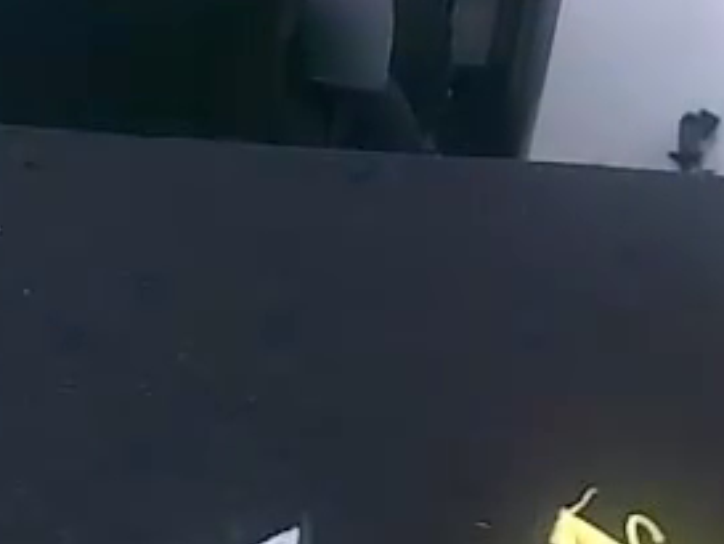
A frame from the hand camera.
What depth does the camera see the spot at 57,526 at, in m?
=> approx. 0.276 m
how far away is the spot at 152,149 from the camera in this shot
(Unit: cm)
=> approx. 41.3 cm
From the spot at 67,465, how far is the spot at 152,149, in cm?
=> approx. 14.9 cm
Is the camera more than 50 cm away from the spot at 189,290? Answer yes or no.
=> no
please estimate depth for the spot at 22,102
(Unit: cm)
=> approx. 70.6 cm
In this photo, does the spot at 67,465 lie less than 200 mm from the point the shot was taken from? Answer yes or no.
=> no
